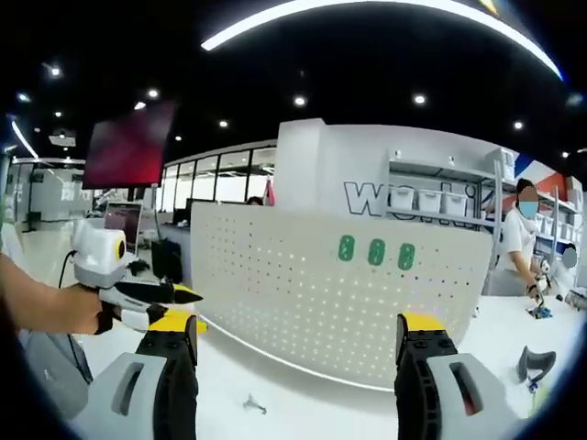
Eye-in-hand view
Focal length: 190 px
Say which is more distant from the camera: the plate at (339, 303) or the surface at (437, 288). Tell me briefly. The plate at (339, 303) is further away.
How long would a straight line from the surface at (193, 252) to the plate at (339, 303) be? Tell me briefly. The distance is about 43.7 centimetres.
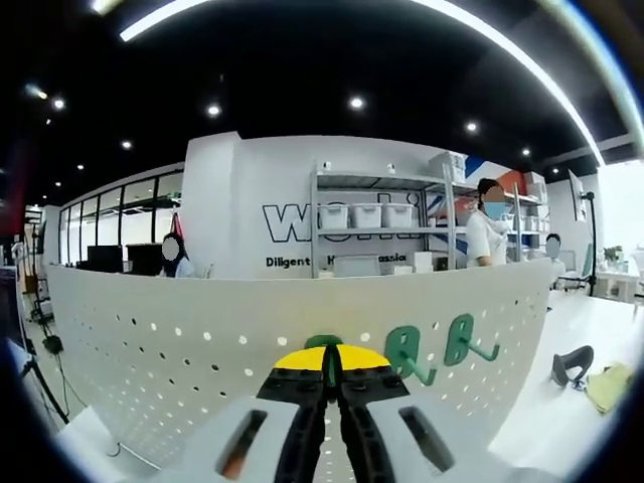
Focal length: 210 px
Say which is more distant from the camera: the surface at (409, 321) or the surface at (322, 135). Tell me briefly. The surface at (322, 135) is further away.
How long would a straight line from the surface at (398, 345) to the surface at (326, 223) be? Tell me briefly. The distance is about 191.5 centimetres.
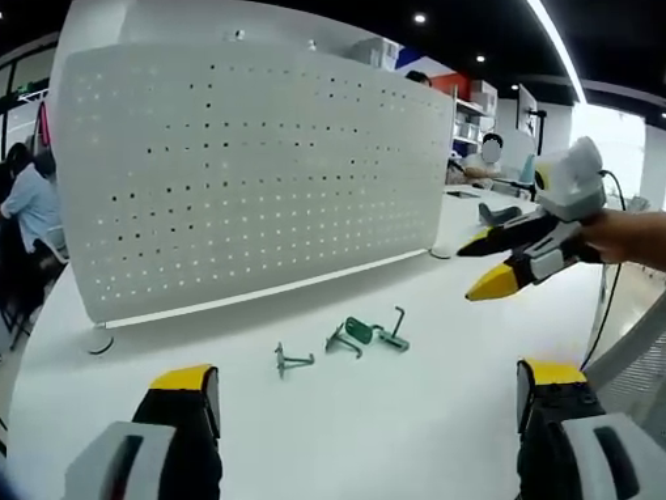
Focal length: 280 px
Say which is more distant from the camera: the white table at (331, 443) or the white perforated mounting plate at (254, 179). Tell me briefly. The white perforated mounting plate is further away.
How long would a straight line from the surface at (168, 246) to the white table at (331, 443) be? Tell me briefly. The distance is about 29.9 centimetres.
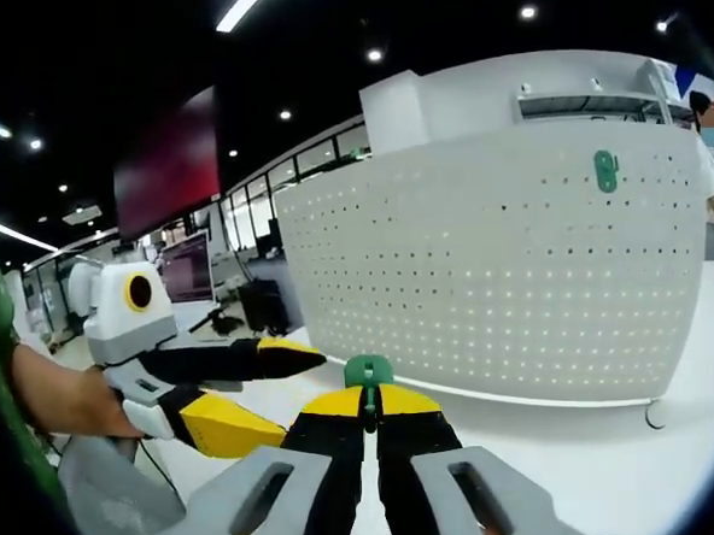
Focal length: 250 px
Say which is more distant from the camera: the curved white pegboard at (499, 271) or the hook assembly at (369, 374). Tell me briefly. The curved white pegboard is further away.
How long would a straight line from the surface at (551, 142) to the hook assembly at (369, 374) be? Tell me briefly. The distance is about 27.7 centimetres.
